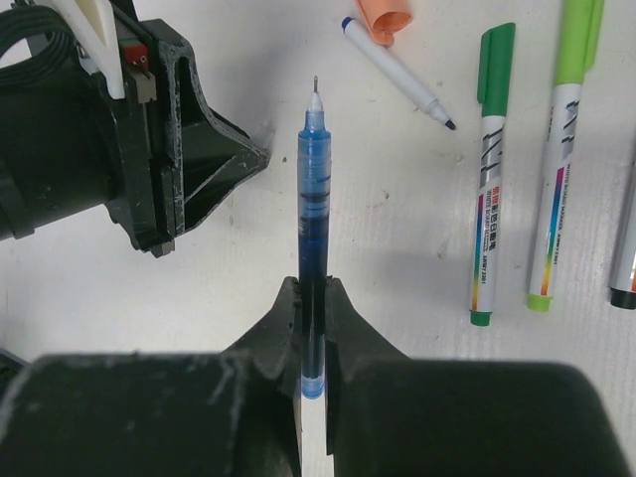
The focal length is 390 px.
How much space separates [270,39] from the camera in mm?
246

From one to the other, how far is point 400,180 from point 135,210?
0.433ft

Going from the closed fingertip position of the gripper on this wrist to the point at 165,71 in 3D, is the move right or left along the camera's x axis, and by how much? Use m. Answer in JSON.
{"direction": "left", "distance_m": 0.054}

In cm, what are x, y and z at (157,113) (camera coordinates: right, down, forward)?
(-6.2, -4.9, 14.8)

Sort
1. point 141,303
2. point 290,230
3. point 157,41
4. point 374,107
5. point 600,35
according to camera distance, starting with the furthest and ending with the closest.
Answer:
1. point 141,303
2. point 290,230
3. point 374,107
4. point 600,35
5. point 157,41

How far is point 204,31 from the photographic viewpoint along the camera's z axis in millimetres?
274

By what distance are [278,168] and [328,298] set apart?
5.84 inches

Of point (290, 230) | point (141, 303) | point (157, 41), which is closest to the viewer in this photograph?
point (157, 41)

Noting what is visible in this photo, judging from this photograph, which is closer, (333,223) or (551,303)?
(551,303)

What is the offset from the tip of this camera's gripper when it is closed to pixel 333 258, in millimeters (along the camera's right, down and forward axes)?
(10, -7, 83)

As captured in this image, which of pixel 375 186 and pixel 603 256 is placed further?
pixel 375 186

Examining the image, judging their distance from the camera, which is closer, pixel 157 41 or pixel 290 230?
pixel 157 41

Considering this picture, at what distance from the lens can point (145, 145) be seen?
145mm

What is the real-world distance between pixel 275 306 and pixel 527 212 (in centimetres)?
13.4

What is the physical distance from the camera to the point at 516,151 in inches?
7.13

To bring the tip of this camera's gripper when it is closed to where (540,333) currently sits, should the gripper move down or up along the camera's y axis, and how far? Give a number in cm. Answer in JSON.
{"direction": "down", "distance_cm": 2.6}

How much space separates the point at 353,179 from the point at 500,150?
7.9cm

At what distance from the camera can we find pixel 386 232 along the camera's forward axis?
216mm

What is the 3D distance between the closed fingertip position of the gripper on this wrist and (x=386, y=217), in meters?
0.08

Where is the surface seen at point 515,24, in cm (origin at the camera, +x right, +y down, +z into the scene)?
(8.8, -9.8, 17.3)

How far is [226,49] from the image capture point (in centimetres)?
26.5

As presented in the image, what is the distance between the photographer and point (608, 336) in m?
0.17

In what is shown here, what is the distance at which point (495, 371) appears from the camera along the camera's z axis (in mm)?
33

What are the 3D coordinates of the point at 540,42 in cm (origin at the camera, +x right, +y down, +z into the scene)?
(10.0, -9.0, 17.4)

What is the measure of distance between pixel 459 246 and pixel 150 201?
14.8 cm

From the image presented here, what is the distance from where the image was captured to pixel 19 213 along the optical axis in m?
0.14

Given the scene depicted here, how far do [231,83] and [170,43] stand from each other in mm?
138
